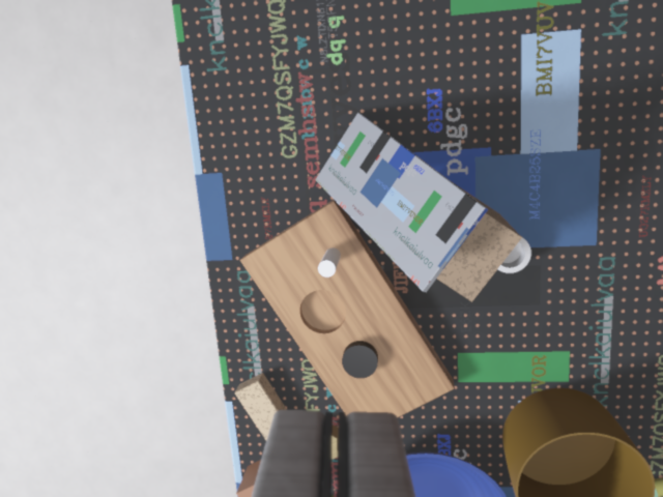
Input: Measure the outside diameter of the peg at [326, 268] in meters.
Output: 0.013 meters.
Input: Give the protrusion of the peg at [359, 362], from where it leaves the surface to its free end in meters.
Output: 0.010 meters.
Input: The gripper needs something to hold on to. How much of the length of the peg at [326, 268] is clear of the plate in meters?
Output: 0.038 meters.
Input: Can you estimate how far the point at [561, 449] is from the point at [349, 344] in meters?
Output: 0.206 meters.
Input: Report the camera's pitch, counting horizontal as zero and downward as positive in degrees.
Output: 74 degrees.
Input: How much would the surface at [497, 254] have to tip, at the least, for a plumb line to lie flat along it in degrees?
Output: 90 degrees.
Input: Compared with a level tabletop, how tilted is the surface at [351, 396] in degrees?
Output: 0 degrees.
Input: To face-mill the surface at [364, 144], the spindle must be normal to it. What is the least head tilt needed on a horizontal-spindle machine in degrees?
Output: 42 degrees.
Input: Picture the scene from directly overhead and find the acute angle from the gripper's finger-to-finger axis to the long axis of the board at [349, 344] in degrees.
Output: 56 degrees.
